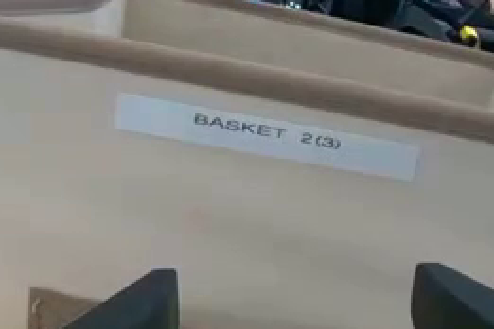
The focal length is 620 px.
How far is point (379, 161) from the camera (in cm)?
19.7
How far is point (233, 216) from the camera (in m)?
0.21
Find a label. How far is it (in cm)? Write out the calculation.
Location: (265, 135)
Endpoints: (115, 110), (417, 164)
Apparent size = √((417 − 115)² + (164 − 110)²) = 307 px
Real size ≈ 9.9 cm
Distance = focal length × real size / apparent size = 620 × 9.9 / 307 = 20.0 cm
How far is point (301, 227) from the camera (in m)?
0.21
